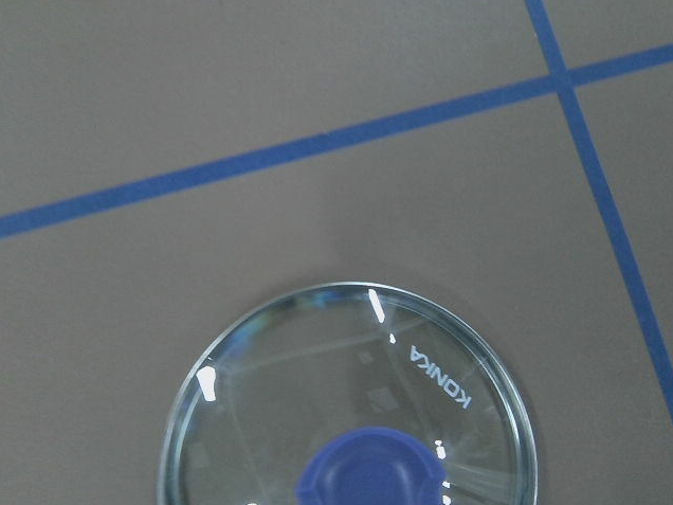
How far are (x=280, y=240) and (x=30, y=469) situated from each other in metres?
0.155

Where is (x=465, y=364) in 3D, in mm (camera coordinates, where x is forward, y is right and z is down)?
(246, 64, 56)

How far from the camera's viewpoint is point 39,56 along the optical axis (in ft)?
0.792

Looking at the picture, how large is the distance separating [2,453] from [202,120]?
0.181m

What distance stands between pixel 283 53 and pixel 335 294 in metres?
0.127

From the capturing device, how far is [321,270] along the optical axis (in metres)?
0.244

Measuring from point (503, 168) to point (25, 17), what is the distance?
0.254 metres

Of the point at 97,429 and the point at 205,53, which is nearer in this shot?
the point at 97,429

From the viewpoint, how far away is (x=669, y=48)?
0.278 metres

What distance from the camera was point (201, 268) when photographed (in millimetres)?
239

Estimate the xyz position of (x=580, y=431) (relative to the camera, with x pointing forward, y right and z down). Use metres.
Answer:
(0.249, 0.124, 0.091)

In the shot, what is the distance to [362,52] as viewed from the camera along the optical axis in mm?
259

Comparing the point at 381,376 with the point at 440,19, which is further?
the point at 440,19

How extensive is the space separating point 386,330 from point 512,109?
136 millimetres

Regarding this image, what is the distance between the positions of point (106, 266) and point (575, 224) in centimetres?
23.9

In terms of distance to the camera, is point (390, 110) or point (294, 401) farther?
point (390, 110)

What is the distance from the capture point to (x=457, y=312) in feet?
0.818

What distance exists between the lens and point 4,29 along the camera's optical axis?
241 mm

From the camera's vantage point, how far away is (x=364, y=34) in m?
0.260

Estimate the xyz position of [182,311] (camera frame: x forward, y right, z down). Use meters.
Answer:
(0.236, -0.074, 0.028)

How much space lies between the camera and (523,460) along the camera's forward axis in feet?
0.792
